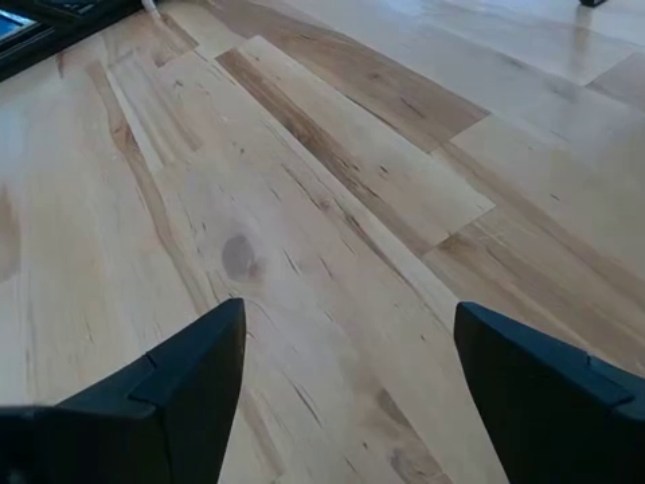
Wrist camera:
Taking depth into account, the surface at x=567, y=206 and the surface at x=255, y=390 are 15cm apart.
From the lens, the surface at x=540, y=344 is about 8cm away.
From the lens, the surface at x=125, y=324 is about 21cm away.
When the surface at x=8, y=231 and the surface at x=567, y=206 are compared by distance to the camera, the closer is the surface at x=567, y=206.
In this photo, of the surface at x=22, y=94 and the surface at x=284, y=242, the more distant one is the surface at x=22, y=94.
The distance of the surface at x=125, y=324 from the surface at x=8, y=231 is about 15cm.
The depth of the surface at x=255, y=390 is 17cm.
